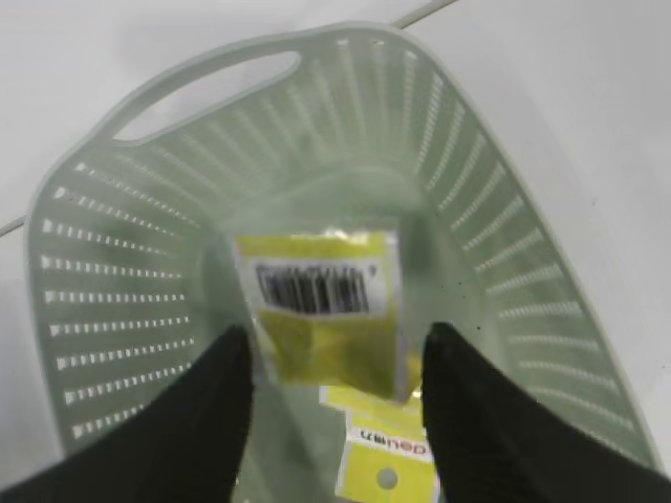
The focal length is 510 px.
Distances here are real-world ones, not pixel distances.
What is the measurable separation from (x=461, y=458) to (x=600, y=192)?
178mm

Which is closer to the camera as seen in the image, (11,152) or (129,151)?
(129,151)

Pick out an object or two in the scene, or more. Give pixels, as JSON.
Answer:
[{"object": "waste paper", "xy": [326, 315]}]

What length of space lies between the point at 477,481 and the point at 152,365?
16.1 cm

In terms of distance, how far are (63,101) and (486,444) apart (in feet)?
0.930

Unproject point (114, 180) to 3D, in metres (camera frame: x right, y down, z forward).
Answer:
(-0.081, -0.019, 0.188)

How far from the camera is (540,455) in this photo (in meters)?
0.069

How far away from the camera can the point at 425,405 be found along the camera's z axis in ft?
0.383

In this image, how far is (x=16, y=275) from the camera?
27.1 cm

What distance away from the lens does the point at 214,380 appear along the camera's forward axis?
91 millimetres

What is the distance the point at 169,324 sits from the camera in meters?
0.228

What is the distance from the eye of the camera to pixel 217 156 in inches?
8.33

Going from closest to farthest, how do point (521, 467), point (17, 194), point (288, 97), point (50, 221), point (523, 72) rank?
point (521, 467)
point (50, 221)
point (288, 97)
point (523, 72)
point (17, 194)

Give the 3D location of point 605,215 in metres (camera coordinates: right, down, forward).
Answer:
(0.118, -0.007, 0.229)

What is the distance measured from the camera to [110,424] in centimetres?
18.0

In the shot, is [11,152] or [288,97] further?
[11,152]

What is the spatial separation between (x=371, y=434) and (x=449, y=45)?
18.3cm

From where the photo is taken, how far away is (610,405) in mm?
220
